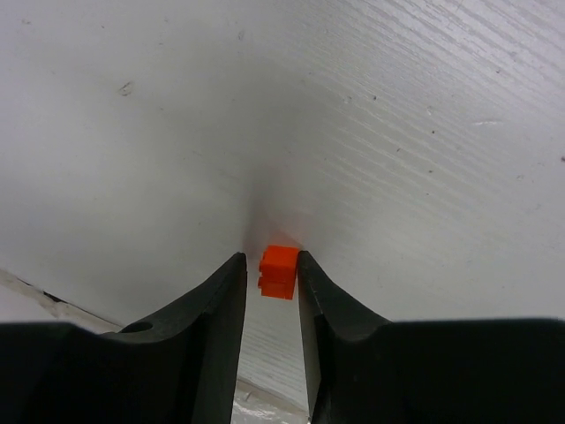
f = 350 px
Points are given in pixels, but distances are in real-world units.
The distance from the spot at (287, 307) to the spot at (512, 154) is 10.9 centimetres.
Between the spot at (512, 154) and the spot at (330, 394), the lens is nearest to the spot at (330, 394).
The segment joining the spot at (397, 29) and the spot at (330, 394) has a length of 11.0 centimetres.
